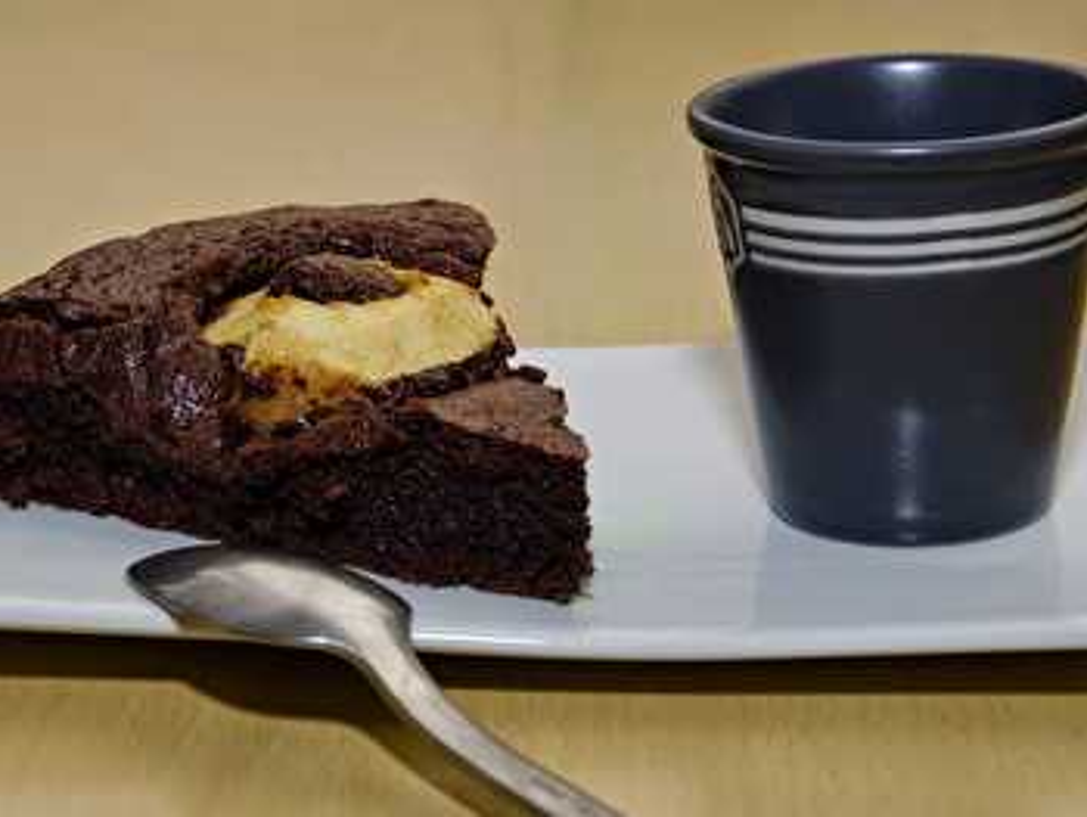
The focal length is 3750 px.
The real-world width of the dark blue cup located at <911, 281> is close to 7.4 centimeters.
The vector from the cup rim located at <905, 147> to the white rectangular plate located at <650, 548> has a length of 7.6 centimeters.
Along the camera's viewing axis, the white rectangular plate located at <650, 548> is 57.6 centimeters out.
